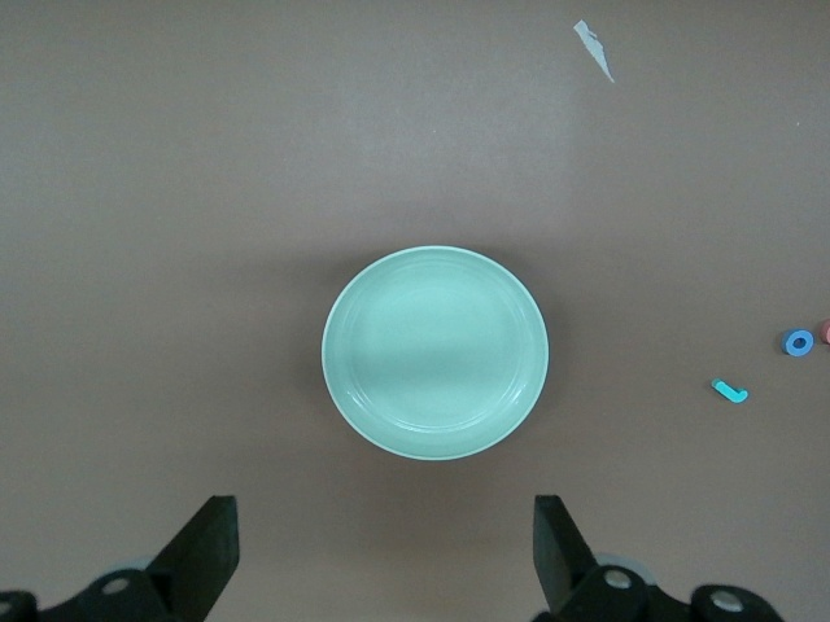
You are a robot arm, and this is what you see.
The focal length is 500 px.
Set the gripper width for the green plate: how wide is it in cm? 19.7
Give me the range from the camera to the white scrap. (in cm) 39.9
